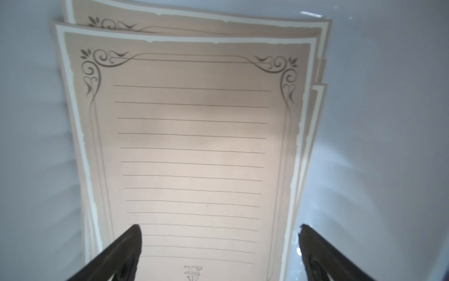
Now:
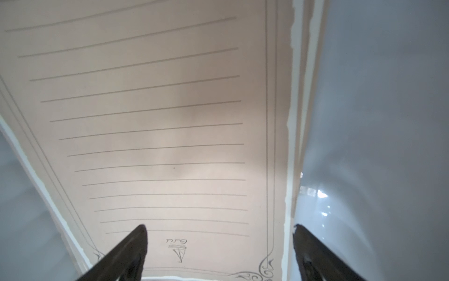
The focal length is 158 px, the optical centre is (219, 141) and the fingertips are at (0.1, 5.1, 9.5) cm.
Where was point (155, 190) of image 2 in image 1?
[187, 222]
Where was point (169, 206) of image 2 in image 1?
[195, 235]
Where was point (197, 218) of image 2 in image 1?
[216, 247]
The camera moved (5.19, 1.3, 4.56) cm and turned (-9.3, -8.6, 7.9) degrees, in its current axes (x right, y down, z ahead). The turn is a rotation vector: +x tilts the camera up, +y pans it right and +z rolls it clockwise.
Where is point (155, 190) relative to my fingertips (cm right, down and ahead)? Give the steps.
Match in image 1: (187, 222)
Lens distortion: small
Without the rotation = (187, 222) rotated by (9.3, 8.6, -7.9) degrees = (221, 193)
Parallax in x = 221 - 155 = 66 px
Pixels from centre = 221 - 219 = 2 px
Depth = (focal length * move right - pixels from centre * move ahead) / parallax = (158 * 5.19 - 2 * 4.56) / 66 = (820.02 - 9.12) / 66 = 810.9 / 66 = 12.3 cm
Right of the camera ≈ -5.0 cm
Down from the camera ≈ 3.6 cm
From the fingertips = (right, down, depth) - fingertips = (-5.0, 3.6, 12.3) - (0.1, 5.1, 9.5) = (-5.1, -1.5, 2.8) cm
Between the fingers? no
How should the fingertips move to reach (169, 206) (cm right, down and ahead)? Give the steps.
Match in image 1: (195, 235)
Lens distortion: small
Without the rotation = (195, 235) rotated by (9.3, 8.6, -7.9) degrees = (230, 203)
Parallax in x = 230 - 169 = 61 px
Pixels from centre = 230 - 219 = 11 px
Depth = (focal length * move right - pixels from centre * move ahead) / parallax = (158 * 5.19 - 11 * 4.56) / 61 = (820.02 - 50.16) / 61 = 769.86 / 61 = 12.6 cm
Right of the camera ≈ -4.0 cm
Down from the camera ≈ 4.8 cm
From the fingertips = (right, down, depth) - fingertips = (-4.0, 4.8, 12.6) - (0.1, 5.1, 9.5) = (-4.1, -0.3, 3.1) cm
Between the fingers? no
